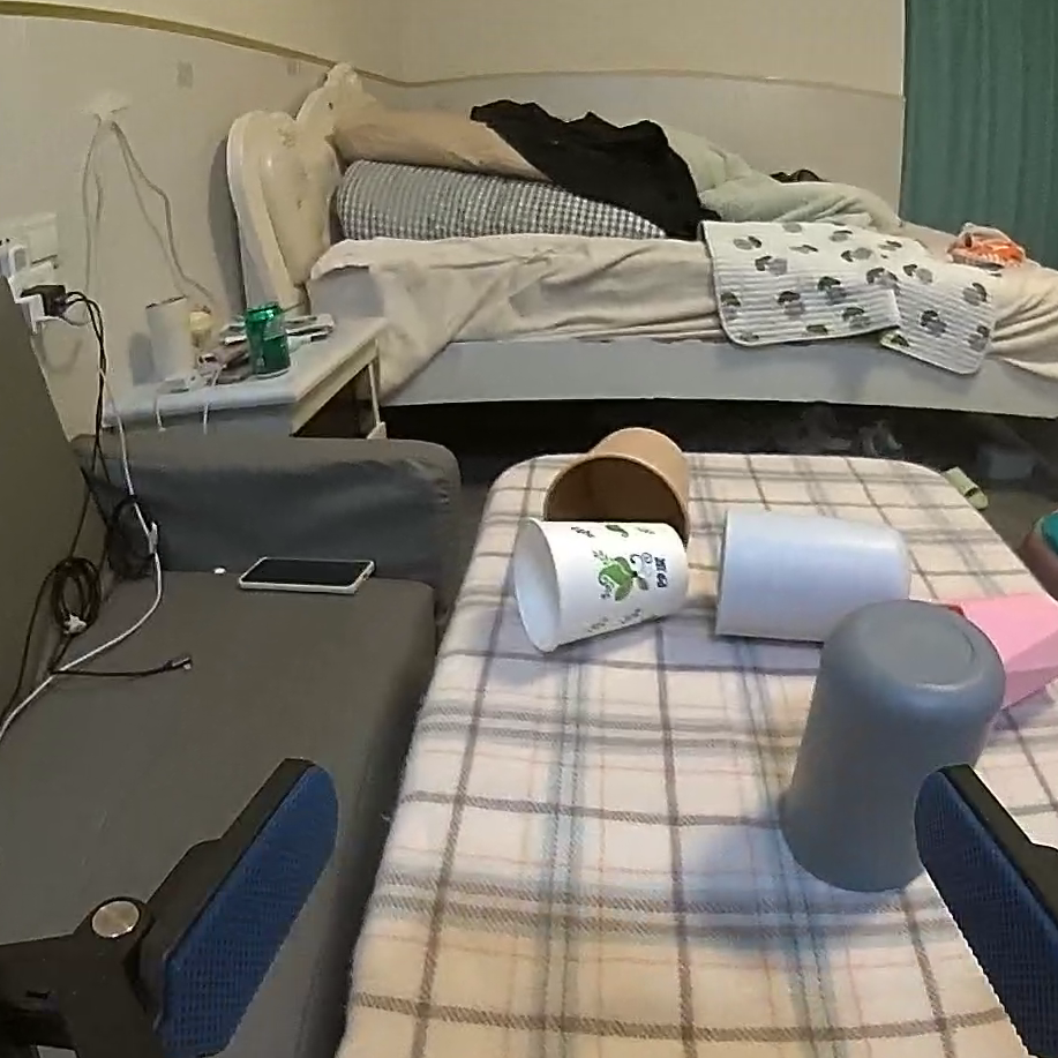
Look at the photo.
A grasp on the white cylindrical cup @ [582, 576] requires a jaw opening of about 5.7 centimetres.
The real-world length of the white cylindrical cup @ [582, 576] comes to approximately 9.9 centimetres.
Checking the brown paper cup @ [633, 478] against the white cylindrical cup @ [582, 576], the farther from the camera turns out to be the brown paper cup.
